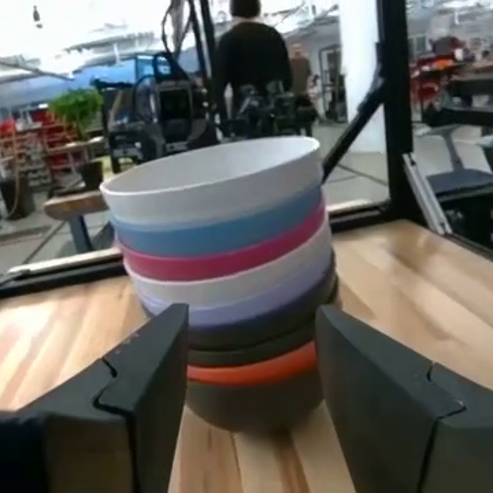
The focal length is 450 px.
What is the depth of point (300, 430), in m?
0.347
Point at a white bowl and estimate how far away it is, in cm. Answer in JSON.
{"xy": [206, 185], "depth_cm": 23.9}
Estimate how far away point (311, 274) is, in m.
0.282
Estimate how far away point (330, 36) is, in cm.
511.5
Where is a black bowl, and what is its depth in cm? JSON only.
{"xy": [241, 408], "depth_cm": 29.7}
